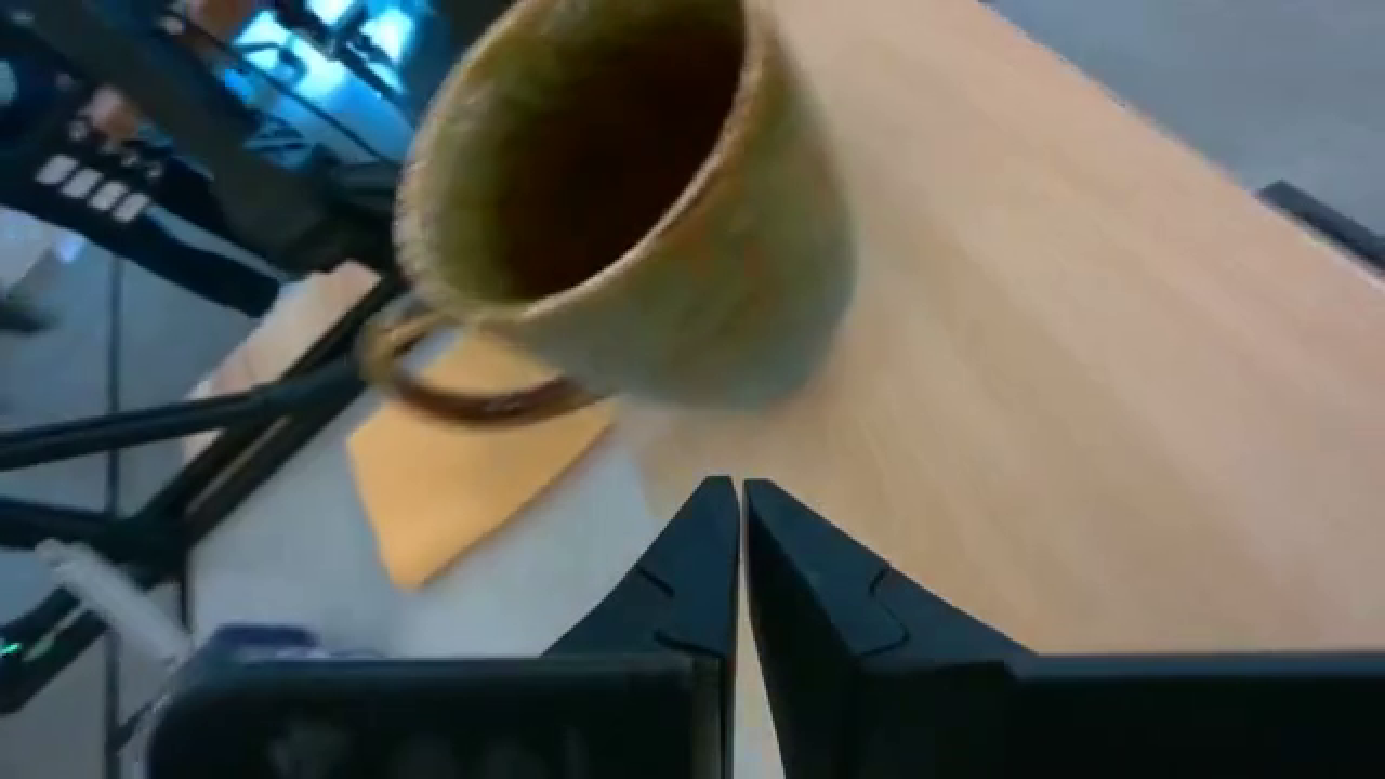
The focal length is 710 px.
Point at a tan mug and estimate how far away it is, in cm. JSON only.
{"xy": [632, 195], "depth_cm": 20.9}
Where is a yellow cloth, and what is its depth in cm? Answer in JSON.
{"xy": [449, 477], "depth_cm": 47.5}
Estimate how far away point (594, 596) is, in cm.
41.8
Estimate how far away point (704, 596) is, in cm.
6.7
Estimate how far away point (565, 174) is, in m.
0.200
